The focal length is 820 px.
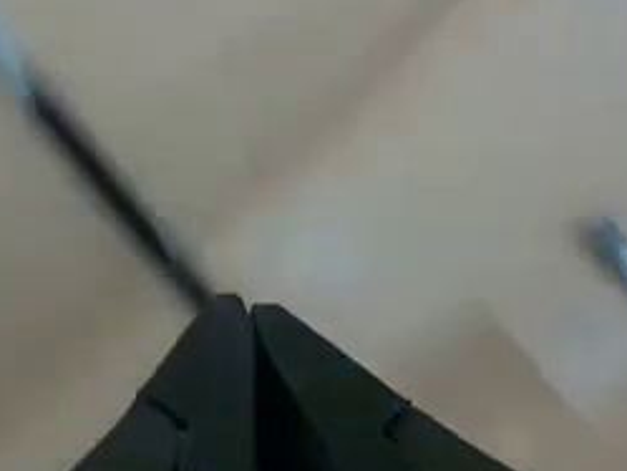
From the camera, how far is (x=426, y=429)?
7.4cm

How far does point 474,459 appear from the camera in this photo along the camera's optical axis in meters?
0.070

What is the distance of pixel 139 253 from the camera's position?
191 mm

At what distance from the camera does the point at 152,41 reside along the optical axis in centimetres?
19.2

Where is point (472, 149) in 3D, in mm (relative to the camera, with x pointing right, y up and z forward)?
(39, 22, 214)

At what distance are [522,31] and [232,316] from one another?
147mm

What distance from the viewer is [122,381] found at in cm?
19.0

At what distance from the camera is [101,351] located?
0.189 metres

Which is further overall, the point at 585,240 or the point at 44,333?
the point at 585,240

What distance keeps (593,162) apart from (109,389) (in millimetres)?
135

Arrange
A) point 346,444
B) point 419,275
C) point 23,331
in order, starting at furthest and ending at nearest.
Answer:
point 419,275 > point 23,331 > point 346,444

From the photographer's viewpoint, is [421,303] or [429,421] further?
[421,303]

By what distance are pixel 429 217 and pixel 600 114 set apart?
54 mm

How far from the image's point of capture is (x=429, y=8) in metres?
0.211

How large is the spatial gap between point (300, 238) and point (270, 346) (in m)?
0.112

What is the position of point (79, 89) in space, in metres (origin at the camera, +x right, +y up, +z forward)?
(-0.056, 0.035, 0.187)

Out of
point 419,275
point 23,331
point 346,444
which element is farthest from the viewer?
point 419,275

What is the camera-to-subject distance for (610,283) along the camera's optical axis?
8.79 inches

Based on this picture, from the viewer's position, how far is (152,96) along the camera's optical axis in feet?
0.630

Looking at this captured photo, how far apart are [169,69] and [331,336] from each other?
76 mm

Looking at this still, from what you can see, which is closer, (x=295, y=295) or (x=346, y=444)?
(x=346, y=444)

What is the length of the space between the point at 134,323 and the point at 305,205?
0.050 m

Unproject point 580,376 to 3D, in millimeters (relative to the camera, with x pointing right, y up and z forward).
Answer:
(66, -35, 221)
